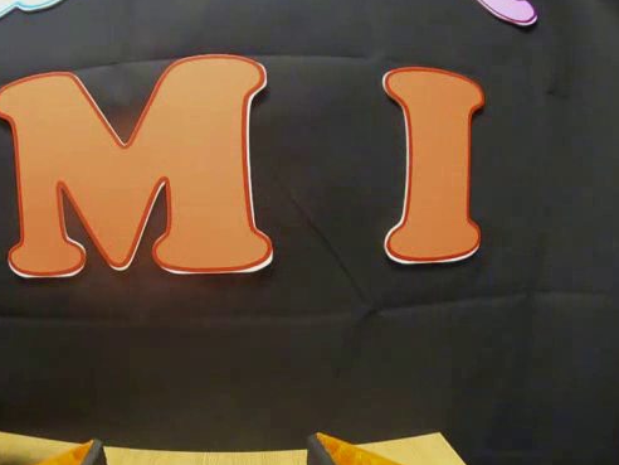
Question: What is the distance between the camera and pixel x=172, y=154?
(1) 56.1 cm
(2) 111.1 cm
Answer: 1

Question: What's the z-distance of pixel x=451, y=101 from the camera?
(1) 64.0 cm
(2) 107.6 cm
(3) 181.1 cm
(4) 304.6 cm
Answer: 1

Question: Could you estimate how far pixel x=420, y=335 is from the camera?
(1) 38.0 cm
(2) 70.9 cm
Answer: 2

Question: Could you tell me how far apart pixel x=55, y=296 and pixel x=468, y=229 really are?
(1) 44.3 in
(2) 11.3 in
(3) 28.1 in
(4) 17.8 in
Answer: 3

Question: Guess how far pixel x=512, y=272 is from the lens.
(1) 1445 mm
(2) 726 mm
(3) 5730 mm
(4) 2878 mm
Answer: 2

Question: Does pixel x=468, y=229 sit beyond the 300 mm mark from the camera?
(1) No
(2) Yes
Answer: 2

